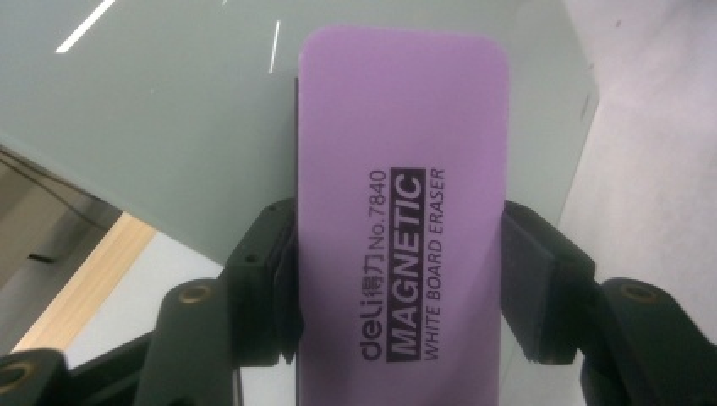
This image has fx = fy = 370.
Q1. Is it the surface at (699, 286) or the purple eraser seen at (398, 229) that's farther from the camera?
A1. surface at (699, 286)

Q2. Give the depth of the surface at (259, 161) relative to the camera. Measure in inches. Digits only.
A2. 4.6

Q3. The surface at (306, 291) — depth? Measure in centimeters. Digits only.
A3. 7.7

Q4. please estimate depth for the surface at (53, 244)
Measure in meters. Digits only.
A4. 1.445

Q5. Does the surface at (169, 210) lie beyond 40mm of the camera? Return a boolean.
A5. True

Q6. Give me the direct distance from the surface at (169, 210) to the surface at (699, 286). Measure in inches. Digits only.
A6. 9.3

